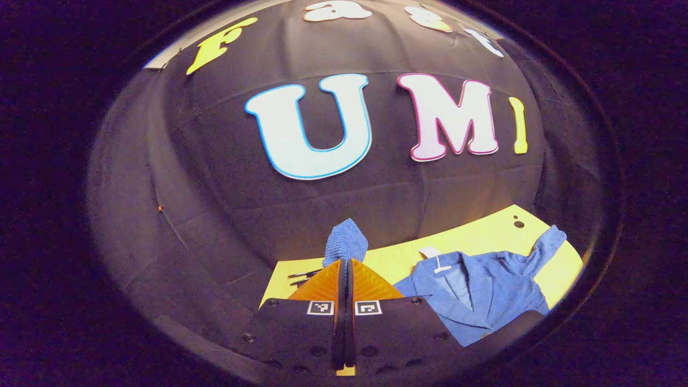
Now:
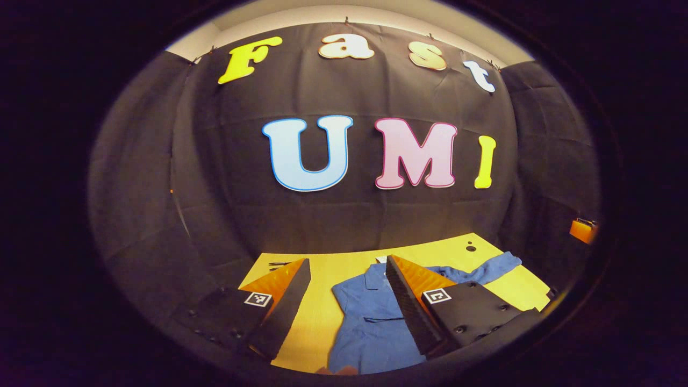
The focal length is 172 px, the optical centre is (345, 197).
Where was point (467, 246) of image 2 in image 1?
[515, 221]
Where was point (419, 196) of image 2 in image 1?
[462, 168]
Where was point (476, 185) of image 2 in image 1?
[516, 150]
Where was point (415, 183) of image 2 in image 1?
[458, 150]
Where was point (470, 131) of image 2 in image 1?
[500, 92]
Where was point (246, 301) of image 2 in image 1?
on the gripper
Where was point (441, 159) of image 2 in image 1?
[481, 120]
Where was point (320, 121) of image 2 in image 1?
[323, 83]
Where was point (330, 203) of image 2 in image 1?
[353, 189]
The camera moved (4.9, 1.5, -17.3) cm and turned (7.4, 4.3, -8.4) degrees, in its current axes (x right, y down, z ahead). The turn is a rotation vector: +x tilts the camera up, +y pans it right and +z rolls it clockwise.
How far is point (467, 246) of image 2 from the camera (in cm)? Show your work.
In image 1: (515, 221)
Lens distortion: too large to triangulate
Depth by eye ≈ 65.9 cm
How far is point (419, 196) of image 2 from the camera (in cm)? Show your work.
In image 1: (462, 168)
Lens distortion: too large to triangulate
Depth by eye ≈ 67.7 cm
